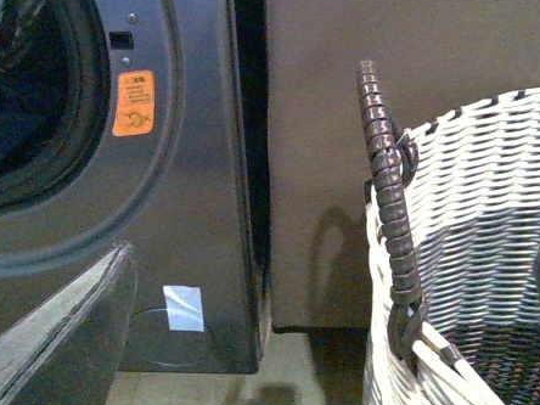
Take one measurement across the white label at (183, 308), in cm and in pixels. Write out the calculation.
Actual size: about 3.9 cm
Edges: (166, 310), (200, 307)
Apparent size = sqrt((200 - 166)^2 + (310 - 307)^2) = 34 px
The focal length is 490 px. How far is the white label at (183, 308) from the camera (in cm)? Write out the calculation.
Distance = focal length * actual size / apparent size = 490 * 3.9 / 34 = 56.2 cm
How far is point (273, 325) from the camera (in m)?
0.593
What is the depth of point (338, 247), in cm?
51.8
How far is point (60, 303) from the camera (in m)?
0.079
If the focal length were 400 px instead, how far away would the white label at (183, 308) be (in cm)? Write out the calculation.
Distance = focal length * actual size / apparent size = 400 * 3.9 / 34 = 45.9 cm
